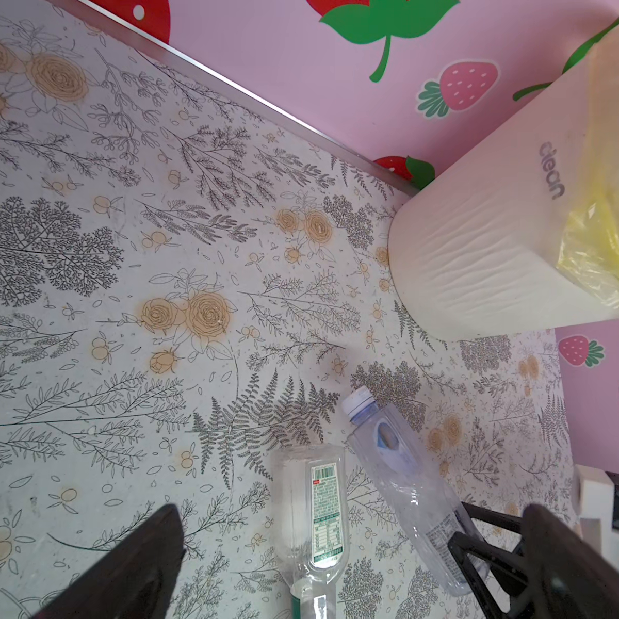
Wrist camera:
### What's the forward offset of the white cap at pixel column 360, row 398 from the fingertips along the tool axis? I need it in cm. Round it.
Approx. 26 cm

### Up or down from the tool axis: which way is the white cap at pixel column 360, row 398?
Down

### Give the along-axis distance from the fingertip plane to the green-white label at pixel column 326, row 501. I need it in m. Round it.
Approx. 0.15 m

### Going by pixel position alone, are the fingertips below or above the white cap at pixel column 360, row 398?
Below

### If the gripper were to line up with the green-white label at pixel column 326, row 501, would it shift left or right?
Left

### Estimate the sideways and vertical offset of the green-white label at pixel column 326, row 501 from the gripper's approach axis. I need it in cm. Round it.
Left by 2 cm, down by 18 cm

